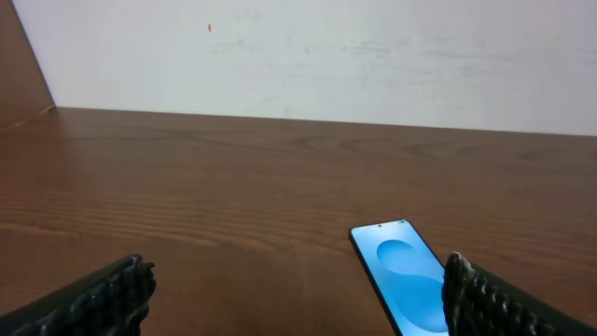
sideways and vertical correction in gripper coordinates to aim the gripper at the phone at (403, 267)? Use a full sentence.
The in-plane displacement from the gripper axis to the phone at (403, 267) amounts to 10.0 cm to the right and 14.4 cm down.

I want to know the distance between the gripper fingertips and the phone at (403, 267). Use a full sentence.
The phone at (403, 267) sits 23.2 cm from the gripper's fingertips.

